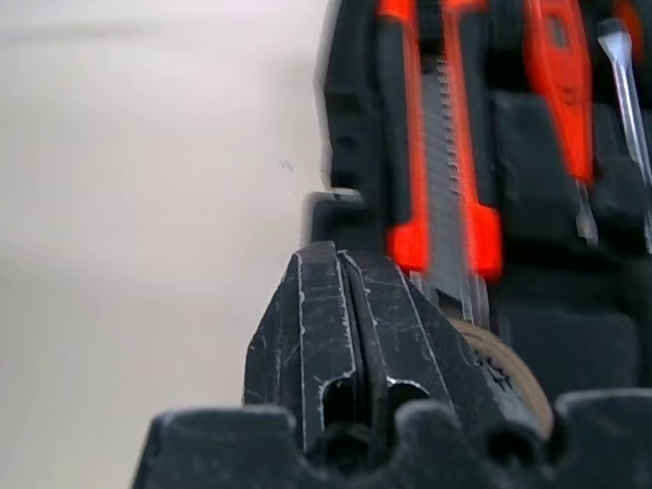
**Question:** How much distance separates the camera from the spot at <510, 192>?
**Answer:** ~15.6 cm

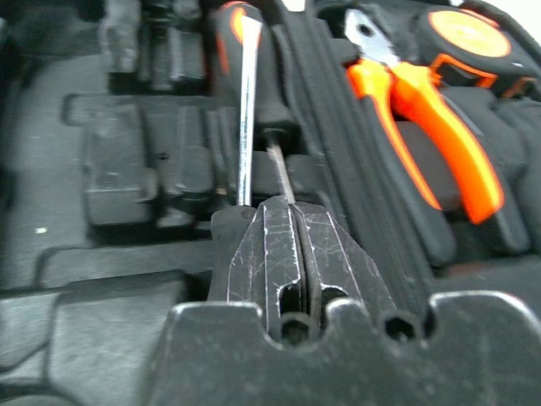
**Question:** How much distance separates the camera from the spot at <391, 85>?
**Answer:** ~16.1 cm

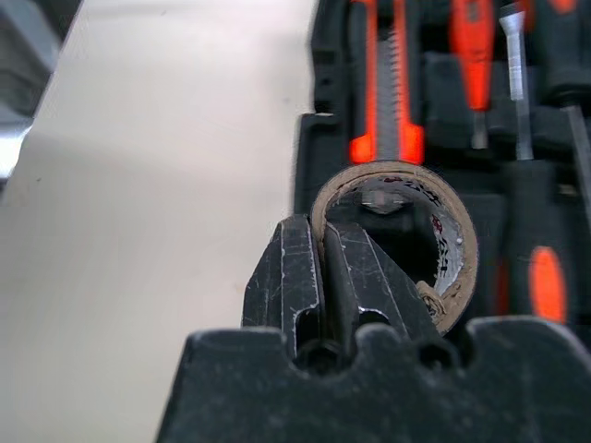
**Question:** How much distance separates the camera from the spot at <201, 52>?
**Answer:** ~19.5 cm

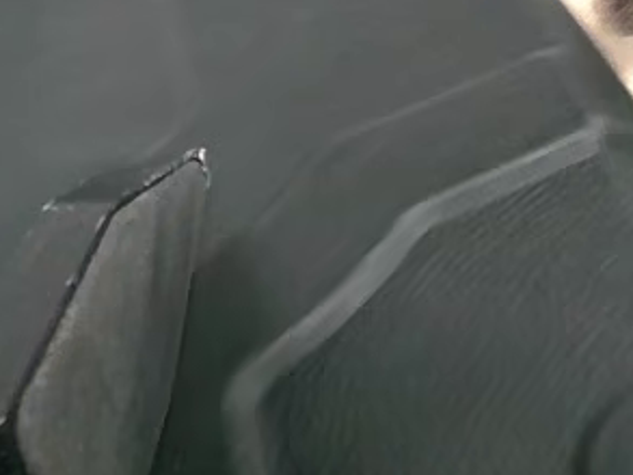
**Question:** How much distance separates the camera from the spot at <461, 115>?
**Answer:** ~11.3 cm

